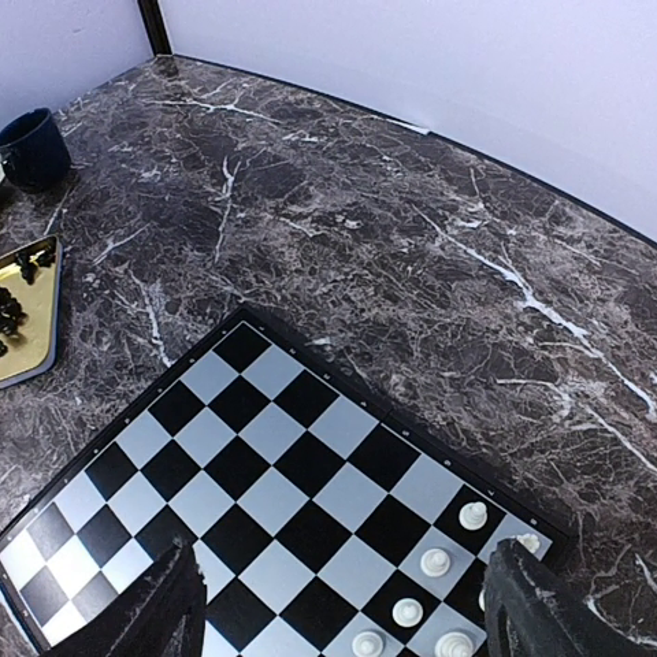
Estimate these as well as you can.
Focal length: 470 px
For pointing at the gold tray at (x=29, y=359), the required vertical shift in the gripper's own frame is down.
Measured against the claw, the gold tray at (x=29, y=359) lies left.
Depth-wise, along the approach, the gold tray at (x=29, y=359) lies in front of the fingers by 24.6 centimeters.
